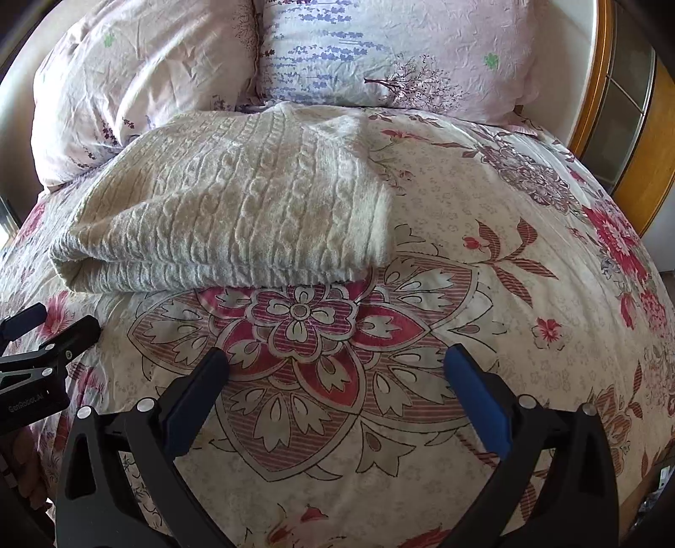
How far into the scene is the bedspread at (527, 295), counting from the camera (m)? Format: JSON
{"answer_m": 0.125}
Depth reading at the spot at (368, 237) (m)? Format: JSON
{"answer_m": 0.104}
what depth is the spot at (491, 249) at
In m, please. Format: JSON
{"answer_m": 0.149}
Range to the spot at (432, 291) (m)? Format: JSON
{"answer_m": 0.131}
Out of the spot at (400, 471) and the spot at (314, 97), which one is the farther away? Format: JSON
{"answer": "spot at (314, 97)"}
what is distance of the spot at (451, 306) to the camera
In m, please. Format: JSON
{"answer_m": 0.125}
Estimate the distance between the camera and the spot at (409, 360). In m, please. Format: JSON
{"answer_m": 0.109}
